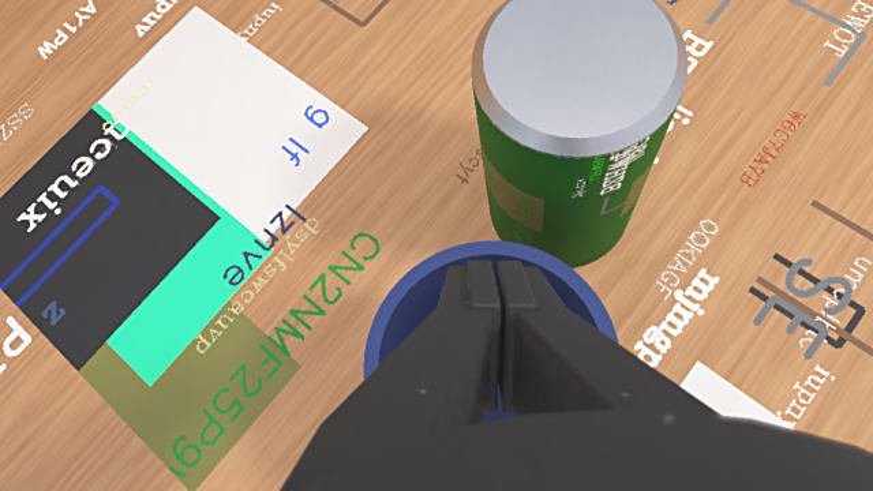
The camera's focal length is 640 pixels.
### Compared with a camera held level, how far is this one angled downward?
Approx. 69 degrees

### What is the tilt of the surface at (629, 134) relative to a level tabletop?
Approx. 44 degrees

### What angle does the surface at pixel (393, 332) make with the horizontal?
Approx. 89 degrees

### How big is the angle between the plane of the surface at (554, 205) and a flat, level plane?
Approx. 90 degrees

